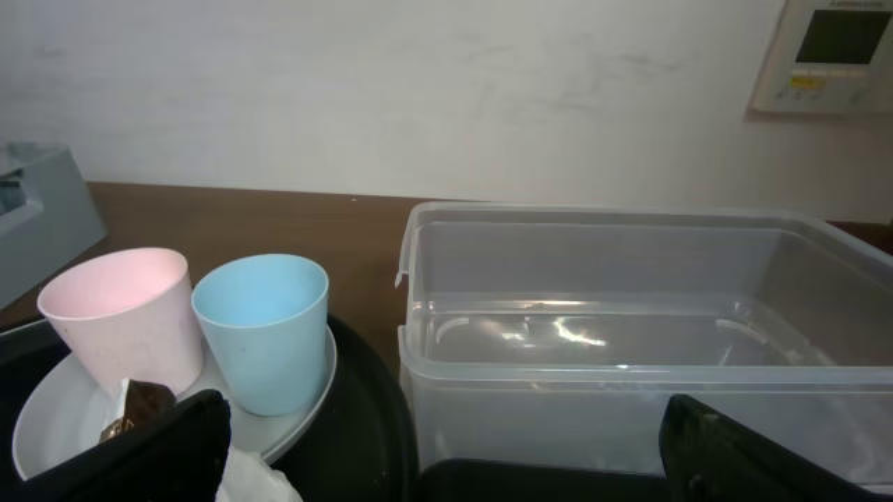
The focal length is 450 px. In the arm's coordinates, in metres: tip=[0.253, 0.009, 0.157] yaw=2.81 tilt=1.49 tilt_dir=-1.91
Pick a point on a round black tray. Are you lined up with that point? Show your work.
Round black tray: at (352, 460)
Where the gripper would land if it went straight down: below the image
Offset right in the image ≈ -0.050 m
Offset up in the image ≈ 0.108 m
Image right, in the arm's axes = (cos(yaw), sin(yaw)) = (cos(2.81), sin(2.81)) = (-0.946, 0.326)
Image up, in the arm's axes = (-sin(yaw), cos(yaw)) = (-0.326, -0.946)
Move = offset right × image right + offset up × image up = -0.050 × (-0.946, 0.326) + 0.108 × (-0.326, -0.946) = (0.012, -0.118) m
New position = tip + move = (0.253, 0.009) + (0.012, -0.118) = (0.265, -0.109) m
Length of the move = √(0.012² + (-0.118)²) = 0.119 m
Lined up (within 0.02 m)? 0.119 ≥ 0.02, so no
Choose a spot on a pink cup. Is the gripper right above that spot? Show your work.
Pink cup: at (116, 326)
Where the gripper would land if it went straight down: below the image
Offset right in the image ≈ -0.178 m
Offset up in the image ≈ 0.130 m
Image right, in the arm's axes = (cos(yaw), sin(yaw)) = (cos(2.81), sin(2.81)) = (-0.946, 0.326)
Image up, in the arm's axes = (-sin(yaw), cos(yaw)) = (-0.326, -0.946)
Move = offset right × image right + offset up × image up = -0.178 × (-0.946, 0.326) + 0.130 × (-0.326, -0.946) = (0.126, -0.181) m
New position = tip + move = (0.253, 0.009) + (0.126, -0.181) = (0.379, -0.172) m
Length of the move = √(0.126² + (-0.181)²) = 0.221 m
Lined up (within 0.02 m)? 0.221 ≥ 0.02, so no
